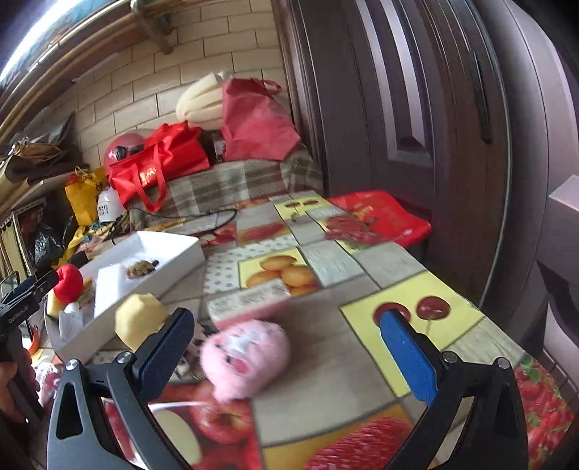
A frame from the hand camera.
dark door position in the image ... x=416, y=127
white box position in the image ... x=174, y=240
proximity winner the table located at x=362, y=260 vs the spot at x=155, y=251 ... the table located at x=362, y=260
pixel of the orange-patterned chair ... no orange-patterned chair visible
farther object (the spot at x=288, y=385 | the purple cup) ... not in this picture
distance camera to the spot at x=290, y=221 ... 18.2 in
pink-edged sponge block pixel ... x=250, y=302
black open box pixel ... not visible
